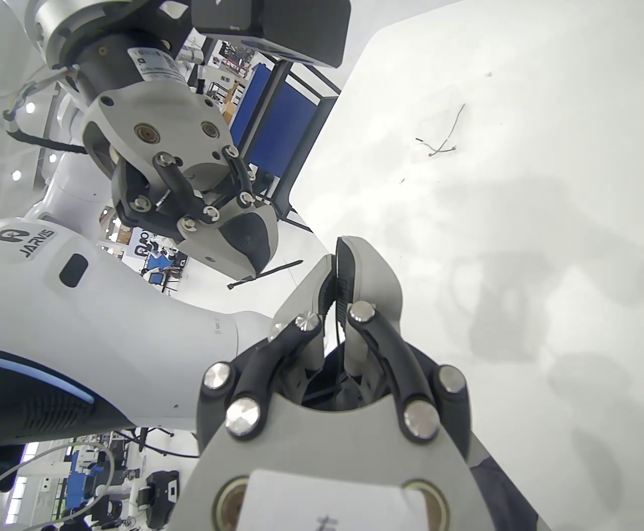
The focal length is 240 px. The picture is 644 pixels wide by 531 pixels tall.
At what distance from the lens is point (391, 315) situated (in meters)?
0.095

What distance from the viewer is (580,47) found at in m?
0.267

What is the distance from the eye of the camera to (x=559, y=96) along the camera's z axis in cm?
27.9

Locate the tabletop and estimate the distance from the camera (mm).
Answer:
(503, 200), 300 mm

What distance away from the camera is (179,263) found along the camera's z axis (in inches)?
172.19

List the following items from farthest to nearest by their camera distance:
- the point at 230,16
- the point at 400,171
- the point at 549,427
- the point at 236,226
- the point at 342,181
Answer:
the point at 342,181 > the point at 400,171 > the point at 549,427 > the point at 236,226 > the point at 230,16

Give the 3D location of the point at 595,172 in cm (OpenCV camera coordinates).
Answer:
(27.7, -8.6, 23.5)

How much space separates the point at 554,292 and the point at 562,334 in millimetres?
41

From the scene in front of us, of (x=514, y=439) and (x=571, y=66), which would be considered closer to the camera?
(x=514, y=439)

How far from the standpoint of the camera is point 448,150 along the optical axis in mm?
384

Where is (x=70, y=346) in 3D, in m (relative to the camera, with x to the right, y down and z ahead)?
(-0.297, 0.105, 0.253)

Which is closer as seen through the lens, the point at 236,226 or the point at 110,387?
the point at 236,226

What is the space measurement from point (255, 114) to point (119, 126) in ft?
4.911

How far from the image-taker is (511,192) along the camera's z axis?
0.968 feet

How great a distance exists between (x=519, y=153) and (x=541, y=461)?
337 mm

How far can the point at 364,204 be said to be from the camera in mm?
501

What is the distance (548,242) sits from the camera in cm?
25.2

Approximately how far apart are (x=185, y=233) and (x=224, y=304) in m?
2.903
